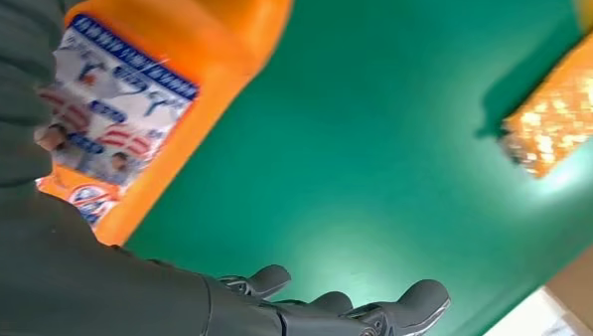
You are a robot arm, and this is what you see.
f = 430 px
What distance separates pixel (569, 1) from the camera?
12.1 inches
Give me the range from the camera to pixel (568, 294).
25.1 inches
What distance separates pixel (205, 253) from the camera?
12.0 inches
Tell me the distance from the viewpoint to pixel (320, 62).
10.0 inches
Give the depth of pixel (188, 261) relative to the camera.
11.9 inches
How far is pixel (370, 86) from where the picture was taken?
11.0 inches
